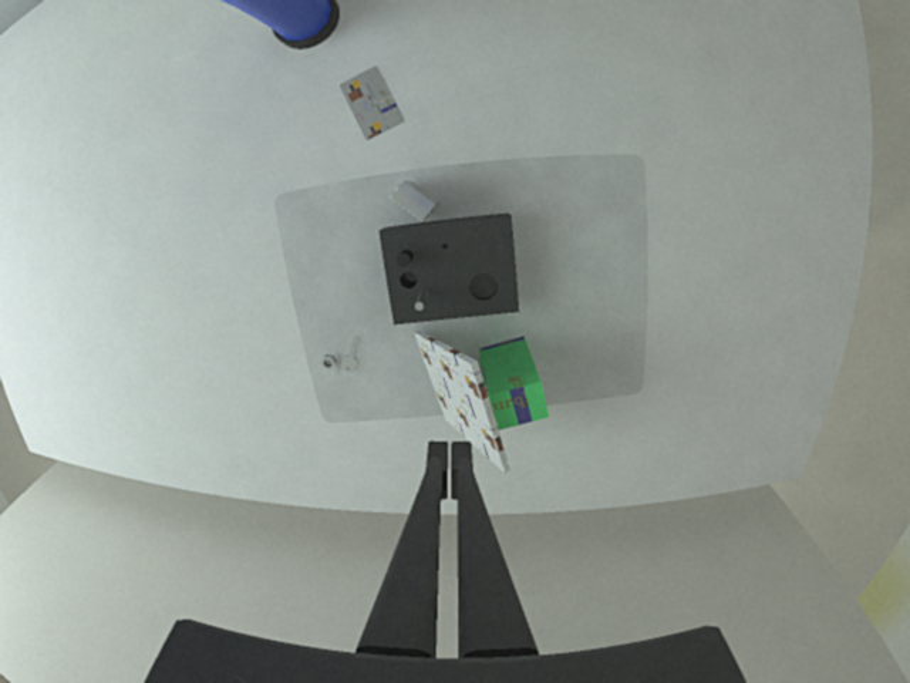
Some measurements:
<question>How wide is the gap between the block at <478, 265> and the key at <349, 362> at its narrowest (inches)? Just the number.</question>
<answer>2.6</answer>
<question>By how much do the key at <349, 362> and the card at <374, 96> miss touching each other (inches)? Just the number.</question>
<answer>10.2</answer>
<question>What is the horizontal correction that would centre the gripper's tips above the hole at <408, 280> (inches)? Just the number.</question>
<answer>2.5</answer>
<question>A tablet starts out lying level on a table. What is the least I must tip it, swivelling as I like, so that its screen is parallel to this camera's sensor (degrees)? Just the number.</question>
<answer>21</answer>
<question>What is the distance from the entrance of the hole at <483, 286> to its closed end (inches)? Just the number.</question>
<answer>0.4</answer>
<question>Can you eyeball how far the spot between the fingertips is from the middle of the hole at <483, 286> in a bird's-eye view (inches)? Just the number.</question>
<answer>1.4</answer>
